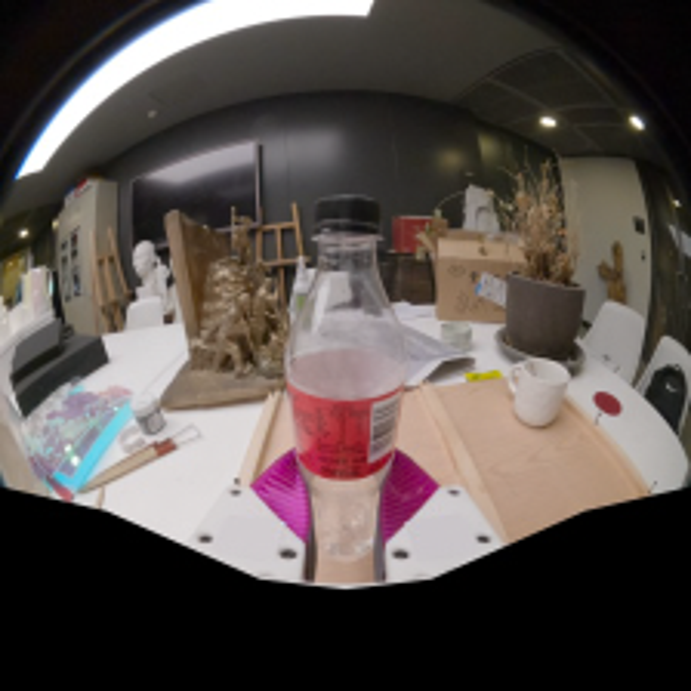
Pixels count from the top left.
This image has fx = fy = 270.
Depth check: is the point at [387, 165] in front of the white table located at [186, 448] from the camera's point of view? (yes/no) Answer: no
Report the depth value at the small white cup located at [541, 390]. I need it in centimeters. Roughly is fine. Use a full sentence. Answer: From the lens, the small white cup located at [541, 390] is about 31 centimeters away.
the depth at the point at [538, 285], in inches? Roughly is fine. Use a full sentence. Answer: The point at [538, 285] lies at roughly 18 inches from the camera.
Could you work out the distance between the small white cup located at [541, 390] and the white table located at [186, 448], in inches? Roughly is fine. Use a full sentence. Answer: The estimated distance from the white table located at [186, 448] to the small white cup located at [541, 390] is 22 inches.
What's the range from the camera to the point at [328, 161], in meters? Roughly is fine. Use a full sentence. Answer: Looking through the camera, the point at [328, 161] is about 2.07 meters away.
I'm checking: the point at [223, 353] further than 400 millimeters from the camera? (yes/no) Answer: yes
